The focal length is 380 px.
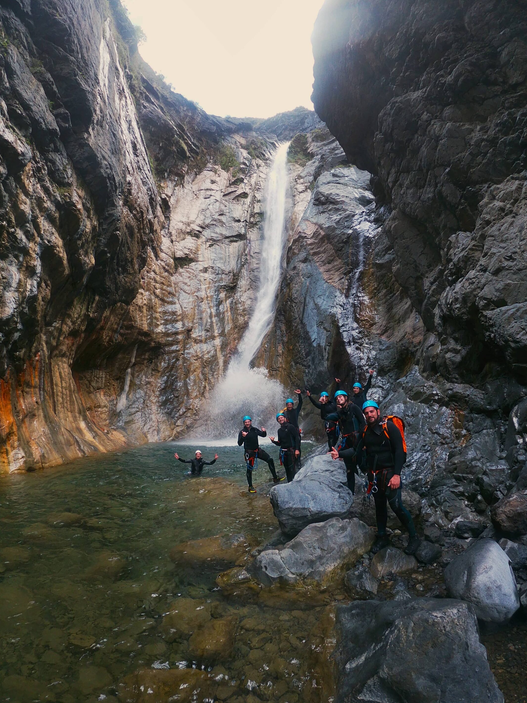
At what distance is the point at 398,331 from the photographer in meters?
15.7

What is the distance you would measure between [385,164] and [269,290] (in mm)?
15515

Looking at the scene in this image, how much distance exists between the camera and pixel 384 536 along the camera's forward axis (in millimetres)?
5314

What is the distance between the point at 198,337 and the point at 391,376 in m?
13.2

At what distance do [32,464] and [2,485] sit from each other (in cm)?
177

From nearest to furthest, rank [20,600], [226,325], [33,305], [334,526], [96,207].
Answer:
[20,600], [334,526], [33,305], [96,207], [226,325]

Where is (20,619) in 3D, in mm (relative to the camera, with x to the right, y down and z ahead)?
(-2593, 2849, 4019)

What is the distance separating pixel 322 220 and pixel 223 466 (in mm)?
16935

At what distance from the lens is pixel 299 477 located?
7.35m

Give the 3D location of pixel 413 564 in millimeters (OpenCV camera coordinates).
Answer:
(1898, 2684, 4771)

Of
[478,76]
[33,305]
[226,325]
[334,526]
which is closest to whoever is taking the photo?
[334,526]

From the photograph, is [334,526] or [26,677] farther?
[334,526]

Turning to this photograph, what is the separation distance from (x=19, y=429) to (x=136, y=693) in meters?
10.4

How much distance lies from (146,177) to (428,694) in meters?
23.2

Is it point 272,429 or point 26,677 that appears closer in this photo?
point 26,677

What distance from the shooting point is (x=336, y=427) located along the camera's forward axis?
10.1 meters

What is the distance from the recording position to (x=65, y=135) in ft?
40.8

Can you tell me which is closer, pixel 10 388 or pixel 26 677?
pixel 26 677

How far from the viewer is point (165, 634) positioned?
3.95 meters

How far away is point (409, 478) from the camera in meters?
7.19

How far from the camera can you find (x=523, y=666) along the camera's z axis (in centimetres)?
301

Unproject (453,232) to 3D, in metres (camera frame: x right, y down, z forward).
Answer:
(5.12, -3.22, 10.18)

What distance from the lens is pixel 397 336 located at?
15.6m
